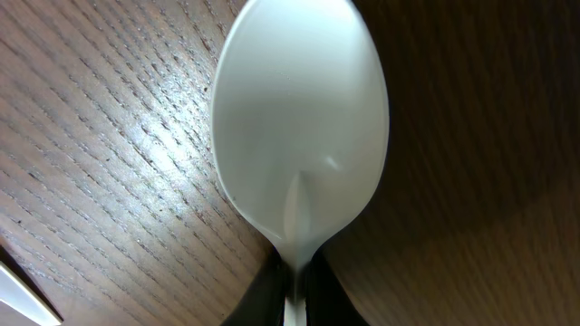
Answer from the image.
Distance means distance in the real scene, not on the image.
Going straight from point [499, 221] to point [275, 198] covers 0.066m.
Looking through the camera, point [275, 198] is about 0.079m away.
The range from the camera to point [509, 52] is 0.063m.
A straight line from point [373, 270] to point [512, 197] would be 0.045m long.
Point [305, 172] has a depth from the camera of 0.075m.
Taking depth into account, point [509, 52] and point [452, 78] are 0.012m apart.
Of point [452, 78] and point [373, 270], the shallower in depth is point [452, 78].
